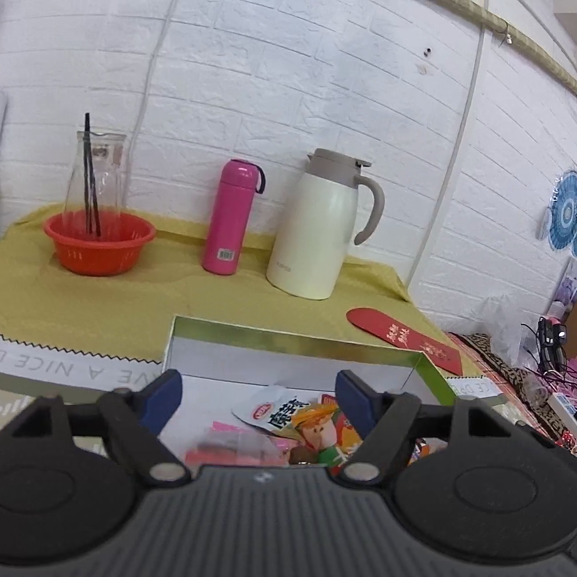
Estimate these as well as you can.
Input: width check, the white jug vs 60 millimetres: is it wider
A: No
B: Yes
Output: B: Yes
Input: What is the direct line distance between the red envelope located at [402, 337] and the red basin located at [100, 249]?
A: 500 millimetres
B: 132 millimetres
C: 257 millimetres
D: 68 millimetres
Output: A: 500 millimetres
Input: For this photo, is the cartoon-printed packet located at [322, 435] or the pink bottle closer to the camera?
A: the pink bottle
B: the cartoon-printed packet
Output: B: the cartoon-printed packet
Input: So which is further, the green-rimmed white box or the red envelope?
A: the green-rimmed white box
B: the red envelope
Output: B: the red envelope
